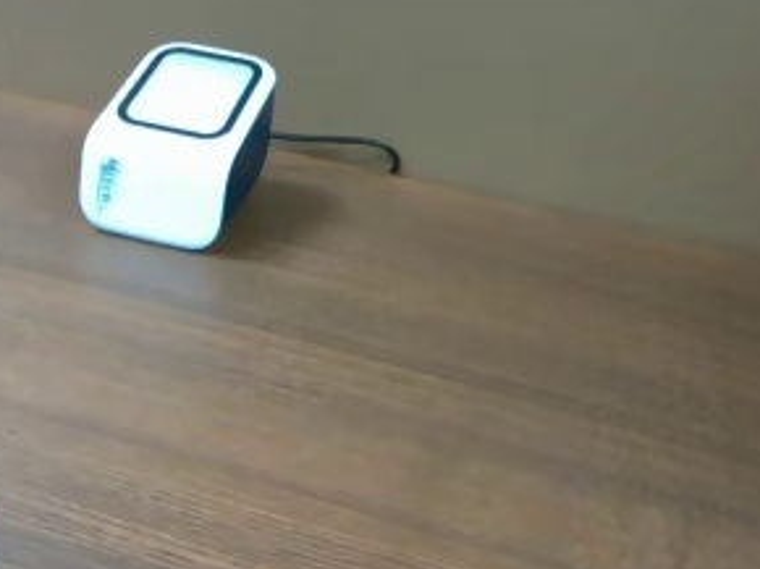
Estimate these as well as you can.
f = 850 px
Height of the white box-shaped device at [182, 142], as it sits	9 centimetres
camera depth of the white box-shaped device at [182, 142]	49 centimetres
